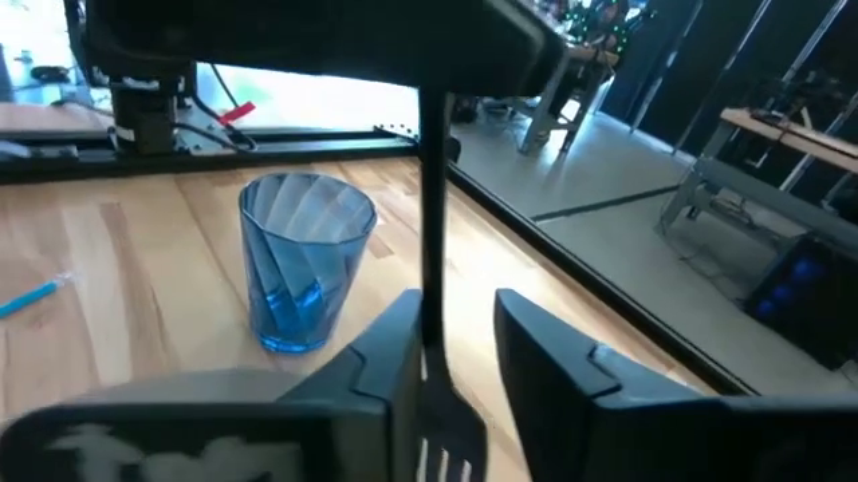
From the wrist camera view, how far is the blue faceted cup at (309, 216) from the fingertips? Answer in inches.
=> Roughly 9.3 inches.
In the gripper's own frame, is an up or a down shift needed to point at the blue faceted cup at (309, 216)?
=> Down.
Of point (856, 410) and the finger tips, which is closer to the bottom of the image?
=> Point (856, 410).
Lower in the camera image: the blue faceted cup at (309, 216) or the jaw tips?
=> The jaw tips.
